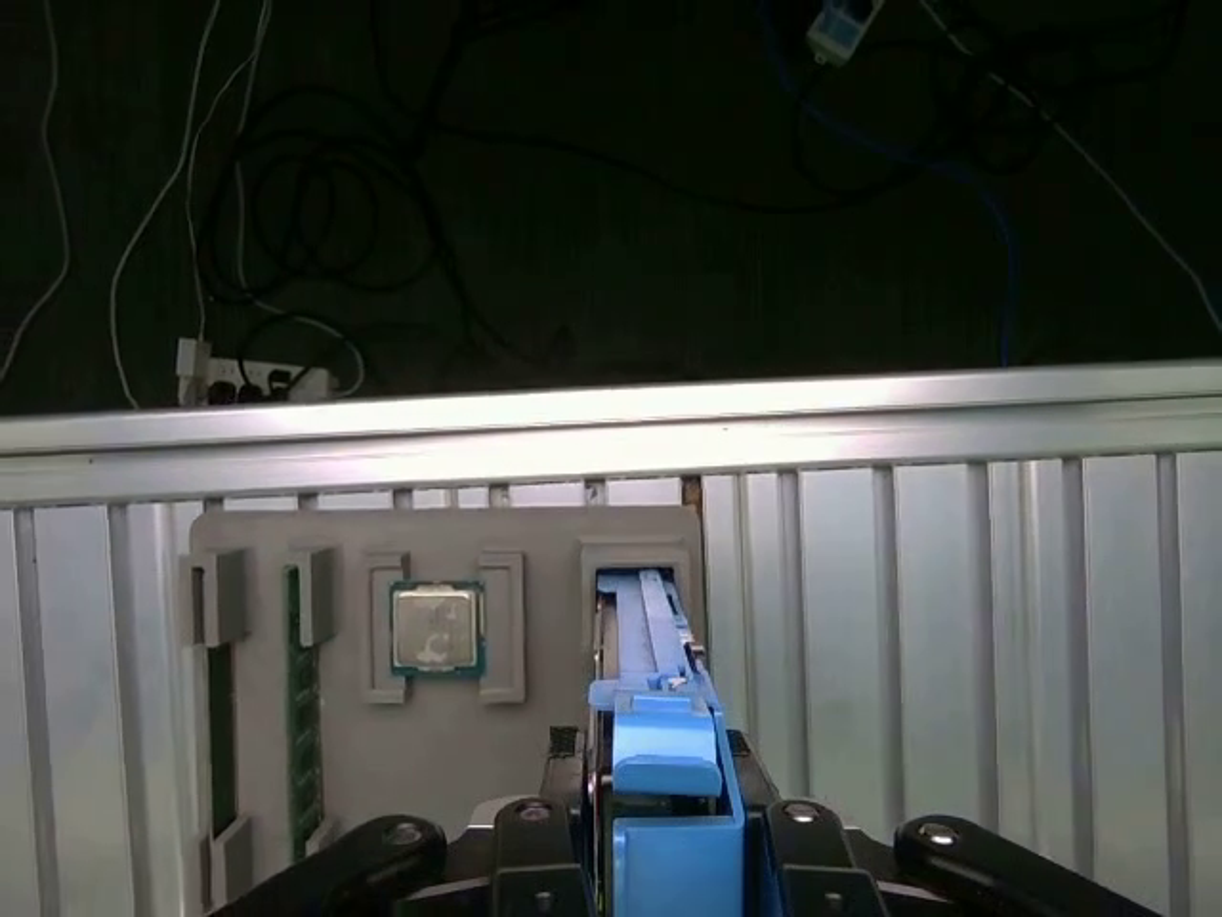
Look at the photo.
<question>Distance from camera: which is greater, the disk or the grey holder?
[A] the disk
[B] the grey holder</question>
<answer>B</answer>
<question>Now find how far the processor chip at (436,627) is from the grey holder at (545,537).
[A] 55 mm
[B] 112 mm
[C] 227 mm</question>
<answer>A</answer>
<question>Do you know how wide the processor chip is?
[A] 23 mm
[B] 36 mm</question>
<answer>B</answer>
